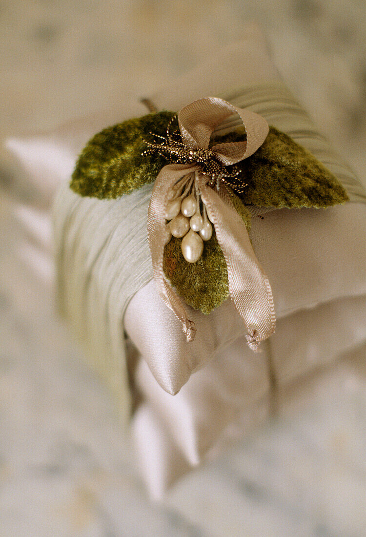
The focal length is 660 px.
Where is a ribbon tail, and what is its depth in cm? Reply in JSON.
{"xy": [159, 241], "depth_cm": 25.9}
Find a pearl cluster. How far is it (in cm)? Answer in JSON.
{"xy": [188, 218], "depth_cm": 26.7}
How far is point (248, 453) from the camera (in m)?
0.35
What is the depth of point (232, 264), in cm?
26.1
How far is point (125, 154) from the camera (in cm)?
28.1
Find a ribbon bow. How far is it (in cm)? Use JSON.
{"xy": [220, 215], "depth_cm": 25.6}
